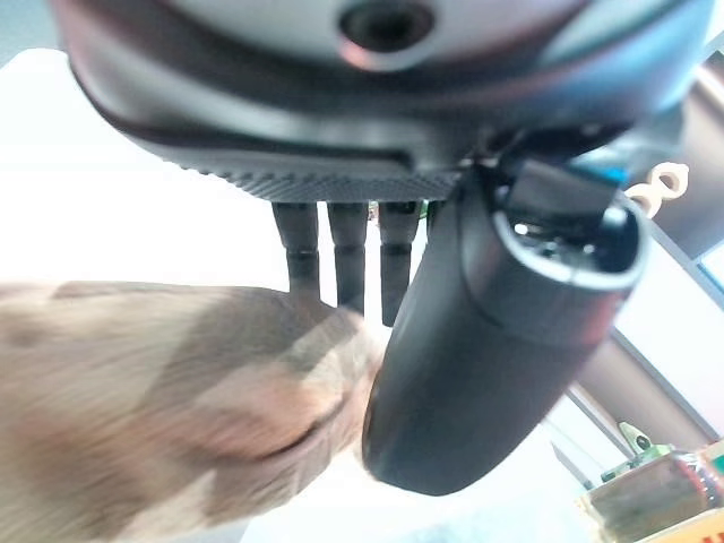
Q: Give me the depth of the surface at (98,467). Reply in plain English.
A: Measured from the camera, the surface at (98,467) is 76 millimeters away.
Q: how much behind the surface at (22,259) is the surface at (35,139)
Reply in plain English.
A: The surface at (35,139) sits deeper in the scene than the surface at (22,259), by 27 millimeters.
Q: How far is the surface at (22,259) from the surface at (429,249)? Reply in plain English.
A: The surface at (22,259) and the surface at (429,249) sit about 132 millimeters from each other.
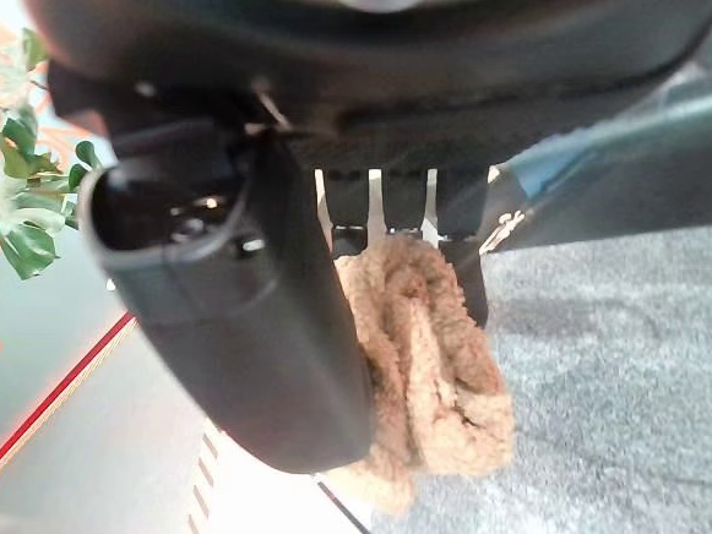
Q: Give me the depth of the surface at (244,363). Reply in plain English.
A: Measured from the camera, the surface at (244,363) is 61 millimeters away.
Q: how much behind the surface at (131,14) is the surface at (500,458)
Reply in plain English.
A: The surface at (500,458) sits deeper in the scene than the surface at (131,14), by 50 millimeters.
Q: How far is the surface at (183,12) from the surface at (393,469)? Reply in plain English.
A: The surface at (183,12) and the surface at (393,469) sit about 99 millimeters from each other.
